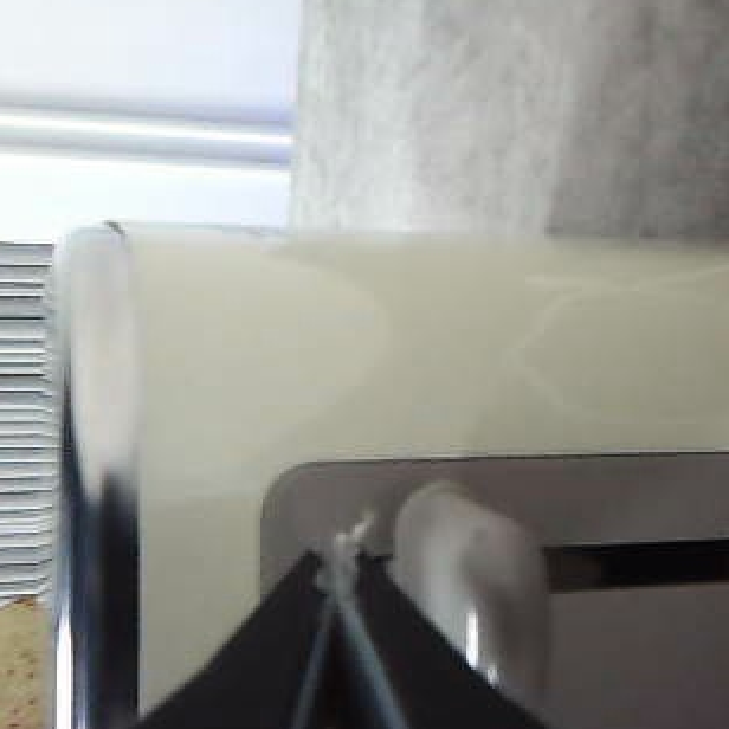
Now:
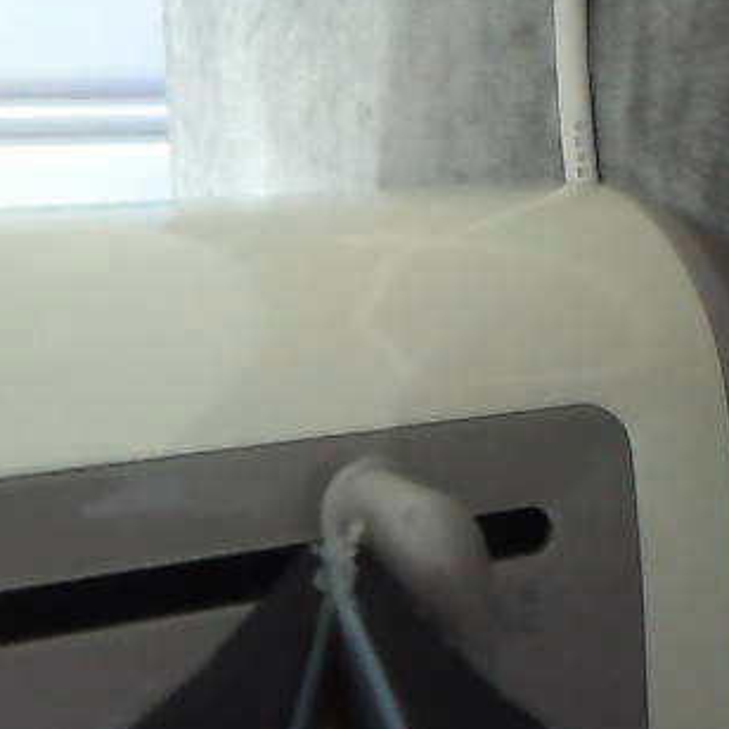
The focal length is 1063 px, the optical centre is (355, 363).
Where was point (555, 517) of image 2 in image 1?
out of view
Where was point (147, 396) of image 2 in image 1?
[500, 399]
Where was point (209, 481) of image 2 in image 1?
[546, 477]
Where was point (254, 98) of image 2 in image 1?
[402, 139]
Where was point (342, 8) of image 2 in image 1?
[522, 65]
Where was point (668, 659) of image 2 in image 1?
out of view
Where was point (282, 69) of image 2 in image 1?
[441, 115]
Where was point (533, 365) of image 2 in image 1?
out of view
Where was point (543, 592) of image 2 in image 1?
out of view
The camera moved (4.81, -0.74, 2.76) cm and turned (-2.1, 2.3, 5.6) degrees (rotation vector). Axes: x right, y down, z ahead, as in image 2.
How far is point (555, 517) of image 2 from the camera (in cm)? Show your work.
Match in image 1: out of view, so can't triangulate
Estimated depth ≈ 17.6 cm
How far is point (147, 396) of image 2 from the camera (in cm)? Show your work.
Match in image 1: (500, 399)
Lens distortion: small
With the camera's turn undone = (500, 399) rotated by (2.1, -2.3, -5.6) degrees = (458, 348)
Disparity in x = 458 - 147 = 311 px
Pixels from centre = 458 - 355 = 103 px
Depth = (focal length · move right - pixels from centre · move ahead) / disparity = (1063 · 4.81 - 103 · 2.76) / 311 = (5113.03 - 284.28) / 311 = 4828.75 / 311 = 15.5 cm
